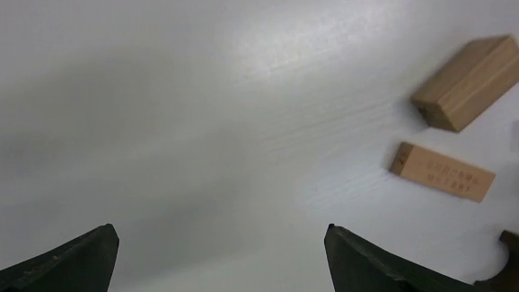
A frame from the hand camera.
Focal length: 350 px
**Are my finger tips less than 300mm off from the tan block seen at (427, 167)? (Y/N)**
Y

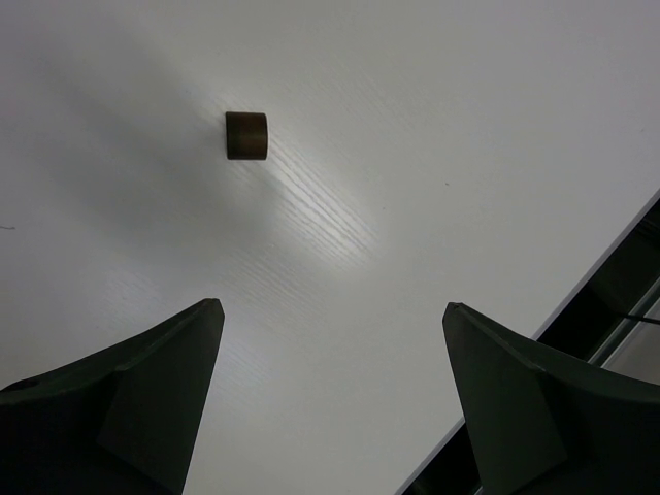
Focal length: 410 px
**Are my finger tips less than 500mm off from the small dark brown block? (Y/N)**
Y

